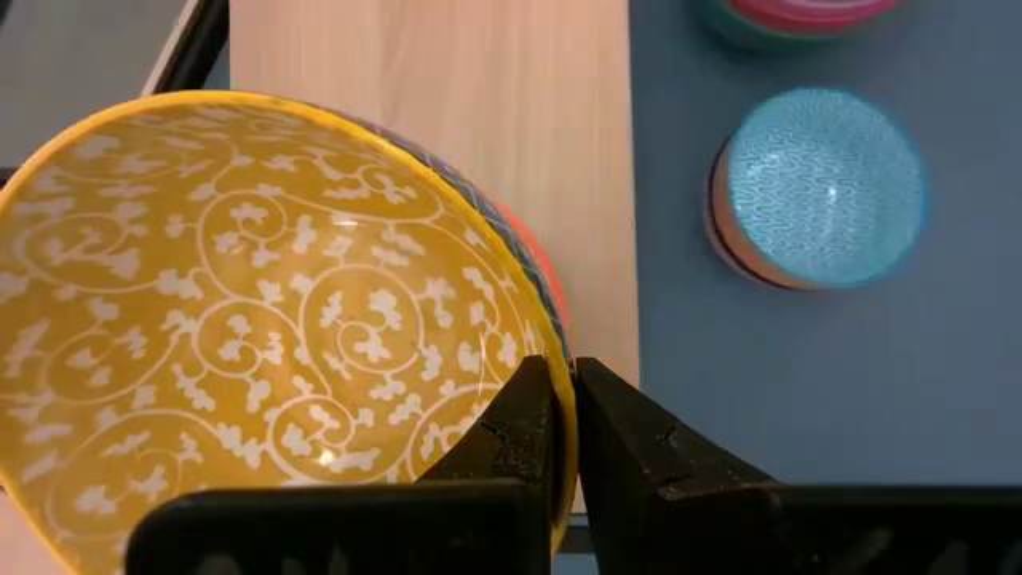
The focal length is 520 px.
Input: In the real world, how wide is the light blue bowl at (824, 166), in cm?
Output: 11.2 centimetres
